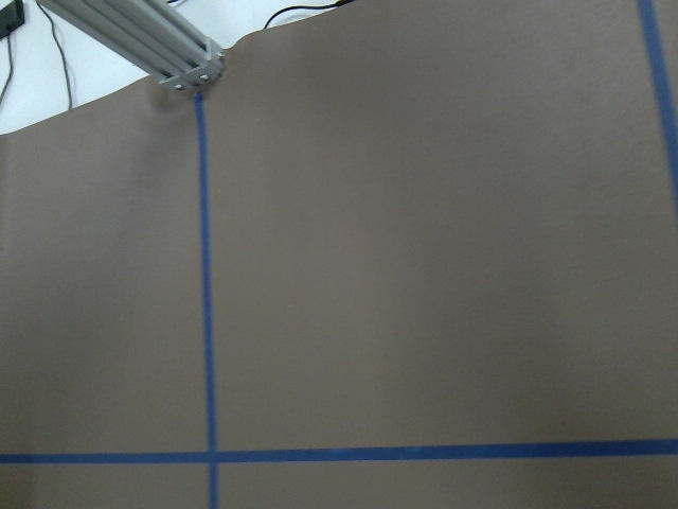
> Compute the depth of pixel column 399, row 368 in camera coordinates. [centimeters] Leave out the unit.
39.0
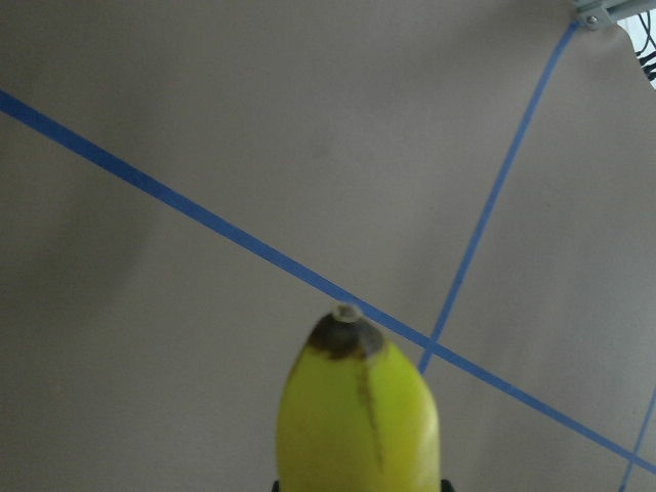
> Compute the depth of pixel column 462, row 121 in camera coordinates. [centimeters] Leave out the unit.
42.3
